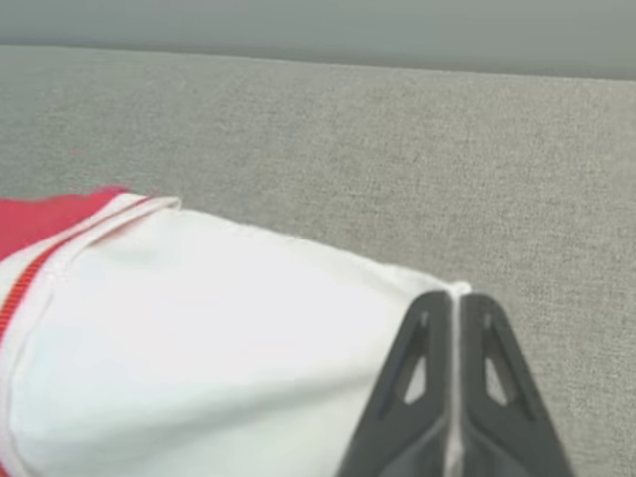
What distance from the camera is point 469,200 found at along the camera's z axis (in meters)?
0.342

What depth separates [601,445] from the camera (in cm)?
26.3

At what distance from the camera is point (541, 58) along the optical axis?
0.612m

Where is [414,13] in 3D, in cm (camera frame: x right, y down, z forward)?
(8.7, -20.2, 61.7)

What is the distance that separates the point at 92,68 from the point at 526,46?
0.363 metres

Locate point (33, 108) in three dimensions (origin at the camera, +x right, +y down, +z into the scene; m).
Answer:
(-0.168, -0.078, 0.445)

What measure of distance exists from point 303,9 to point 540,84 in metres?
0.315

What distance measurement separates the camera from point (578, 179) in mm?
339

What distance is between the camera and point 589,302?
297mm

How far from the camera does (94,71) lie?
46.5cm

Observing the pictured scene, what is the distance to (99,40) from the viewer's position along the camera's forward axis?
31.12 inches

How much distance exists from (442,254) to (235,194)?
113mm

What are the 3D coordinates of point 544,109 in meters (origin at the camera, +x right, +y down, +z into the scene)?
(0.129, -0.074, 0.383)

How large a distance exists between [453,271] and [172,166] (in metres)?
0.166

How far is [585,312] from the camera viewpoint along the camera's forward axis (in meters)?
0.295

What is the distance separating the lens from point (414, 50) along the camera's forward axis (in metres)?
0.645
